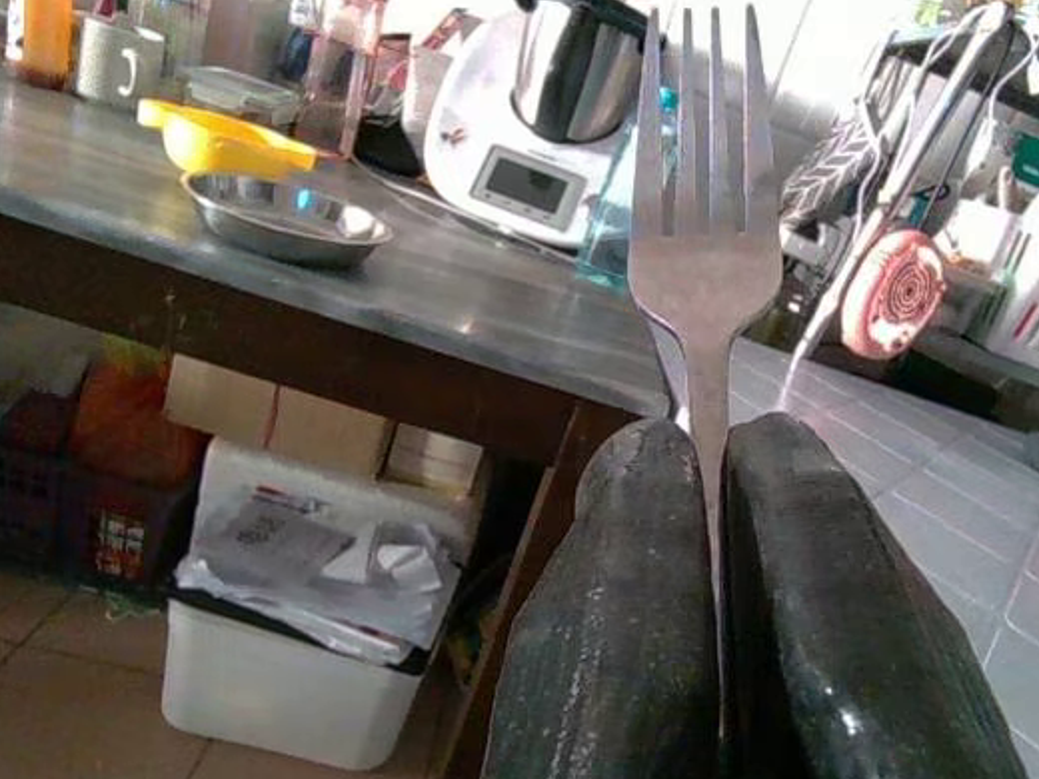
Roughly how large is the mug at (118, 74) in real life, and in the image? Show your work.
True size ≈ 8.3 cm
Edge pixels: (114, 104), (125, 25)
Size in pixels = sqrt((125 - 114)^2 + (104 - 25)^2) = 80 px
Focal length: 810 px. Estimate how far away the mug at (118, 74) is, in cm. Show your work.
Distance = focal length * true size / size in pixels = 810 * 8.3 / 80 = 84.0 cm
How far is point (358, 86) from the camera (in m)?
1.061
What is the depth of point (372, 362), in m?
0.638
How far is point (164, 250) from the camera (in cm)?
57.1
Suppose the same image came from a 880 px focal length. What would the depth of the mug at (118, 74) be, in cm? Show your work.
Distance = focal length * true size / size in pixels = 880 * 8.3 / 80 = 91.3 cm
